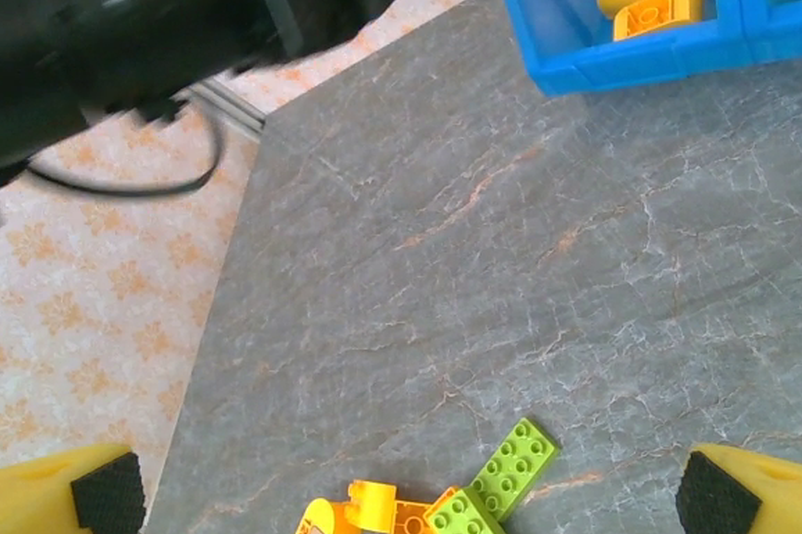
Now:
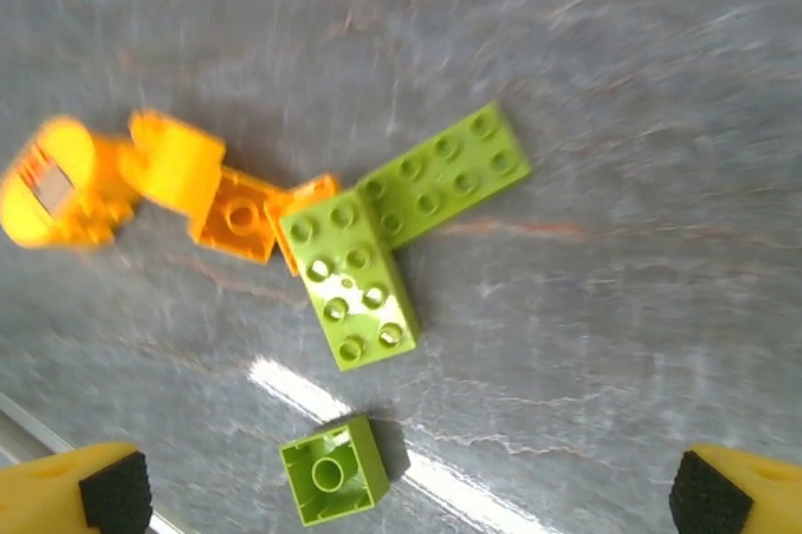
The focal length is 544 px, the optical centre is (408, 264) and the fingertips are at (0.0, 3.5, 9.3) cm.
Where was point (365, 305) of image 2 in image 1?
out of view
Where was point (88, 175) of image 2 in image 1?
[332, 528]
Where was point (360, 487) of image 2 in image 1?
out of view
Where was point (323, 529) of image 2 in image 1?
out of view
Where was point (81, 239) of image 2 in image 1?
out of view
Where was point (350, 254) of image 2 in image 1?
[468, 527]
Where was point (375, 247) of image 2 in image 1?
[481, 519]
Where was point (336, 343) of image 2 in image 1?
out of view
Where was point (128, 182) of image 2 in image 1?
[351, 524]
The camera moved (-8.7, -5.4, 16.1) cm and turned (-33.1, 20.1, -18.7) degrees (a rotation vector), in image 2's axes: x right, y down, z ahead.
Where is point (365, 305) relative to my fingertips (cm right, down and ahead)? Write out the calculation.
Same point in image 1: out of view, so can't triangulate
Depth by eye ≈ 19.9 cm
Right of the camera = (x - centre x) × depth / focal length = (365 - 408) × 19.9 / 544 = -1.6 cm
Down from the camera = (y - centre y) × depth / focal length = (305 - 264) × 19.9 / 544 = 1.5 cm
Offset = (right, down, depth) - fingertips = (-1.6, 1.5, 19.9) - (0.0, 3.5, 9.3) = (-1.6, -2.0, 10.6) cm
Between the fingers? no
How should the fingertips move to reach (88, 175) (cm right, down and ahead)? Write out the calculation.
Same point in image 1: (332, 528)
Lens distortion: small, but the parallax is too slight for a reliable depth
Depth by eye ≈ 23.5 cm
Right of the camera ≈ -14.0 cm
Down from the camera ≈ -3.9 cm
Offset = (right, down, depth) - fingertips = (-14.0, -3.9, 23.5) - (0.0, 3.5, 9.3) = (-14.0, -7.4, 14.2) cm
Between the fingers? no
